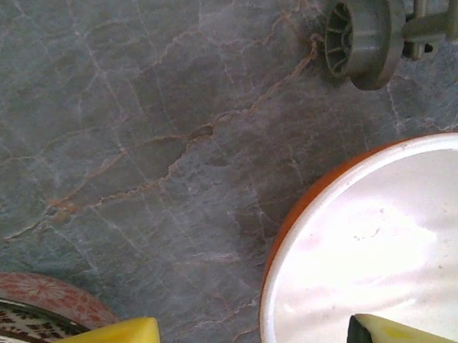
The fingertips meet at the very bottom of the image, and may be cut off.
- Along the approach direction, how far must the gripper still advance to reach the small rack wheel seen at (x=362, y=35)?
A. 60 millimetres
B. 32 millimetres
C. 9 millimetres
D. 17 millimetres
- A
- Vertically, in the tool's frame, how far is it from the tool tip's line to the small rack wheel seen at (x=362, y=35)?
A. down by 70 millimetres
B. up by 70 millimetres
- B
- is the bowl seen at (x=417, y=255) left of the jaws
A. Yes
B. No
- B
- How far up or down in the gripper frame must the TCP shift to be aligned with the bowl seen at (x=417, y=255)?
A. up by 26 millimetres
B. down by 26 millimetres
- B
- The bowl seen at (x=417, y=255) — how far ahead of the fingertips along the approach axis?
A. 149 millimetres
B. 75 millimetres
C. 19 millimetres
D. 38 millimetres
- B
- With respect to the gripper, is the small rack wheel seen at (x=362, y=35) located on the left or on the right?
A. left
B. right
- B
